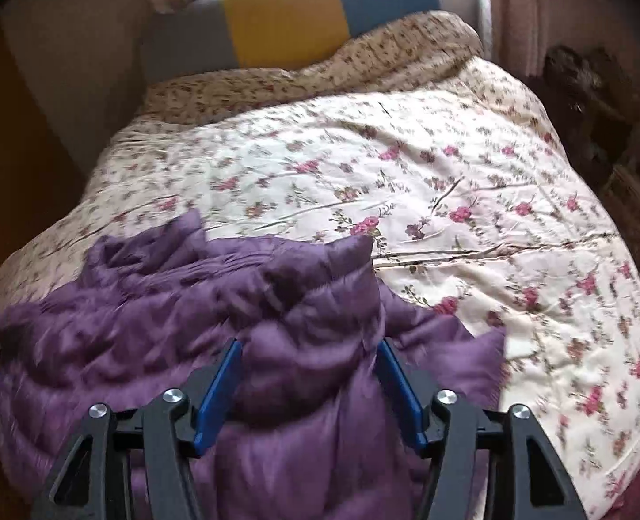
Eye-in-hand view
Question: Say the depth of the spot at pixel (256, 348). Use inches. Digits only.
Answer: 5.6

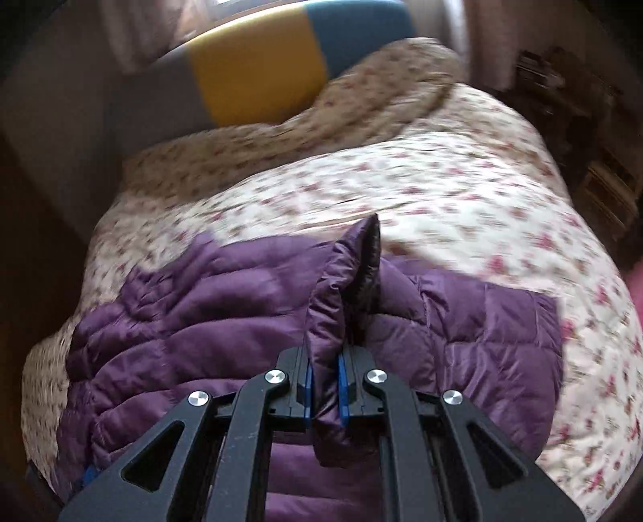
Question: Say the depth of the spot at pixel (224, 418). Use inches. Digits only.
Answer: 2.4

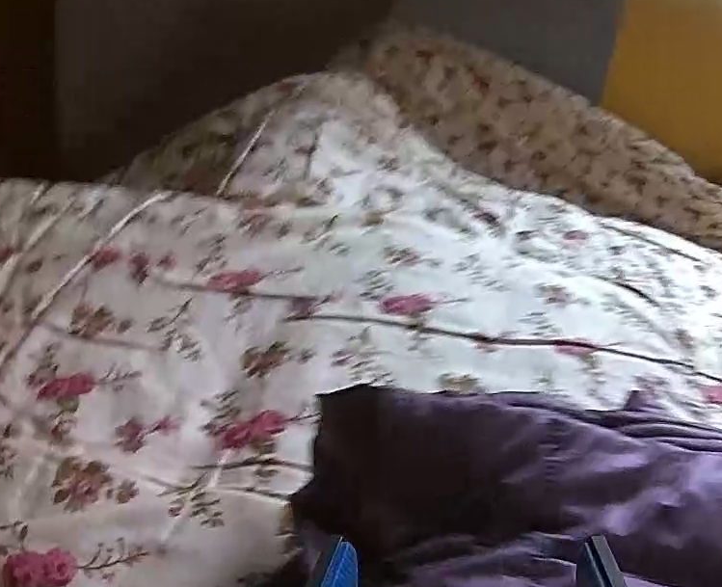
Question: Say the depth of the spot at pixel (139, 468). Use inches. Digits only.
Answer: 9.0

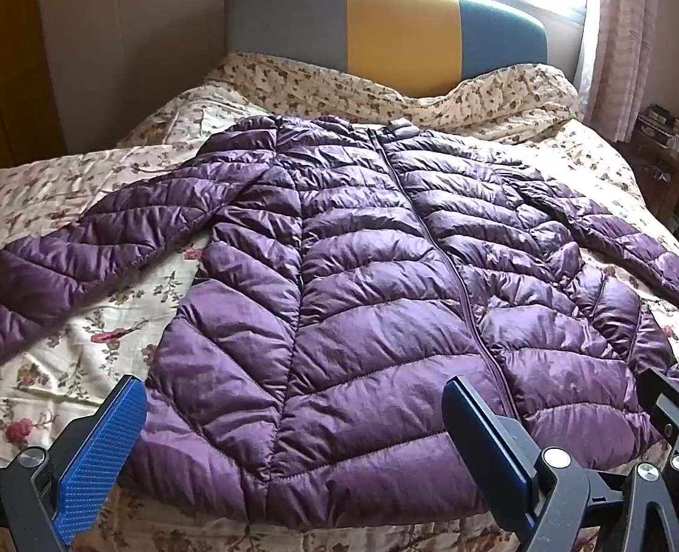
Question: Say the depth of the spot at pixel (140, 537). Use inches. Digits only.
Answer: 6.6

